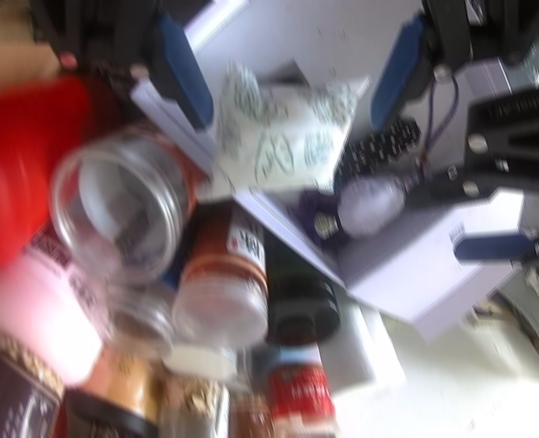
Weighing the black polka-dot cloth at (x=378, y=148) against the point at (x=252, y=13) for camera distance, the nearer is the point at (x=252, y=13).
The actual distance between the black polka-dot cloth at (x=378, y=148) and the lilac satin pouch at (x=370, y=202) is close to 45 millimetres.
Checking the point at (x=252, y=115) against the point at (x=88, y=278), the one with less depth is the point at (x=252, y=115).
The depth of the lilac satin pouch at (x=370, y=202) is 195 millimetres.
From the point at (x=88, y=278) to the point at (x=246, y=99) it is 172 millimetres.
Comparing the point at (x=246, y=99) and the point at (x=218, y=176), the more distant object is the point at (x=218, y=176).
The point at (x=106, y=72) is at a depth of 178 millimetres.
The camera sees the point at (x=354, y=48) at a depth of 164 millimetres.
